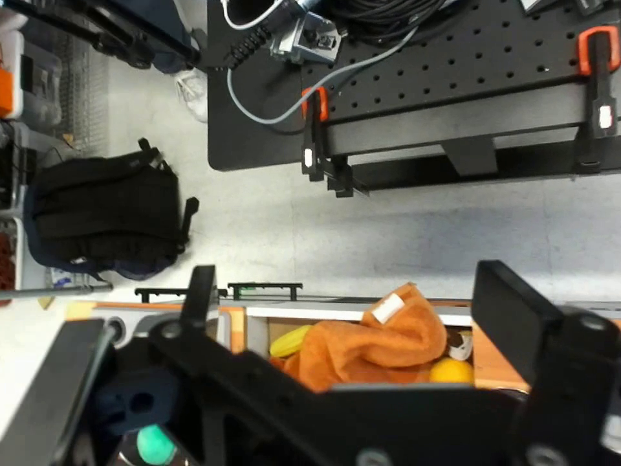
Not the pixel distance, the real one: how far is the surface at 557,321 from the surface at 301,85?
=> approx. 48.9 cm
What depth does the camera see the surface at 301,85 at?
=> approx. 56.0 cm
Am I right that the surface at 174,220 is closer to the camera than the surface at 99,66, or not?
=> yep
